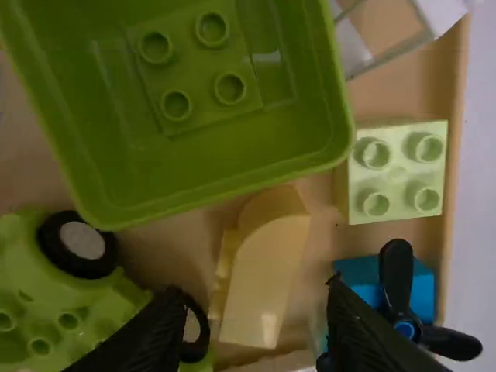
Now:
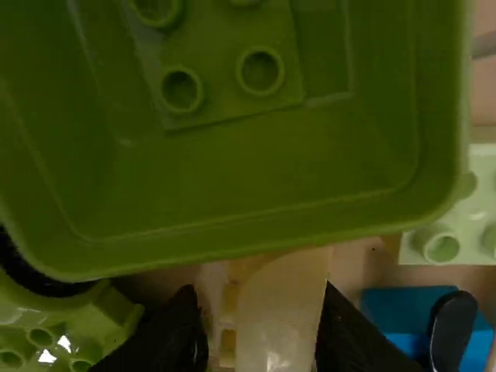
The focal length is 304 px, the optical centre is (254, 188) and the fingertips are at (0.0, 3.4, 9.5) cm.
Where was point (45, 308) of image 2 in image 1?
[76, 288]
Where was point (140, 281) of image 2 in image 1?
[146, 272]
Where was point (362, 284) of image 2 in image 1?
[331, 256]
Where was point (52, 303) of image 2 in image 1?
[82, 284]
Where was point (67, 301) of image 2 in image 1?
[92, 283]
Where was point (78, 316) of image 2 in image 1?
[99, 300]
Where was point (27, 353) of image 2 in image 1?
[55, 339]
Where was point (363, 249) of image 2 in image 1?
[329, 225]
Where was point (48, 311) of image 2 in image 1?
[78, 290]
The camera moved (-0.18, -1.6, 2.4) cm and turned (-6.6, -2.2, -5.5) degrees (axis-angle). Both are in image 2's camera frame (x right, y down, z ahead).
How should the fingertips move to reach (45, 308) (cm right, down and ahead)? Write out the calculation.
Match in image 1: (76, 288)
Lens distortion: small
With the camera's turn undone = (76, 288) rotated by (6.6, 2.2, 5.5) degrees = (89, 233)
Parallax in y = 233 − 308 = -75 px
Pixels from centre = 233 − 188 = 45 px
Depth = (focal length × move down − pixels from centre × move ahead) / parallax = (304 × (-1.6) − 45 × 2.4) / (-75) = (-486.4 − 108) / (-75) = -594.4 / (-75) = 7.9 cm
Right of the camera = (x − centre x) × depth / focal length = (45 − 254) × 7.9 / 304 = -5.4 cm
Down from the camera = (y − centre y) × depth / focal length = (308 − 188) × 7.9 / 304 = 3.1 cm
From the fingertips = (right, down, depth) − fingertips = (-5.4, 3.1, 7.9) − (0.0, 3.4, 9.5) = (-5.4, -0.3, -1.6) cm
If I closed now, would that point be between the fingertips? no
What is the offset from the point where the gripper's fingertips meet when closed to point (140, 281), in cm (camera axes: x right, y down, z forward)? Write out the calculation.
Match in image 1: (146, 272)
Lens distortion: small
With the camera's turn undone = (146, 272) rotated by (6.6, 2.2, 5.5) degrees = (156, 225)
Parallax in y = 225 − 281 = -56 px
Pixels from centre = 225 − 188 = 37 px
Depth = (focal length × move down − pixels from centre × move ahead) / parallax = (304 × (-1.6) − 37 × 2.4) / (-56) = (-486.4 − 88.8) / (-56) = -575.2 / (-56) = 10.3 cm
Right of the camera = (x − centre x) × depth / focal length = (140 − 254) × 10.3 / 304 = -3.9 cm
Down from the camera = (y − centre y) × depth / focal length = (281 − 188) × 10.3 / 304 = 3.2 cm
From the fingertips = (right, down, depth) − fingertips = (-3.9, 3.2, 10.3) − (0.0, 3.4, 9.5) = (-3.9, -0.2, 0.8) cm
If I closed now, would that point be between the fingertips? maybe
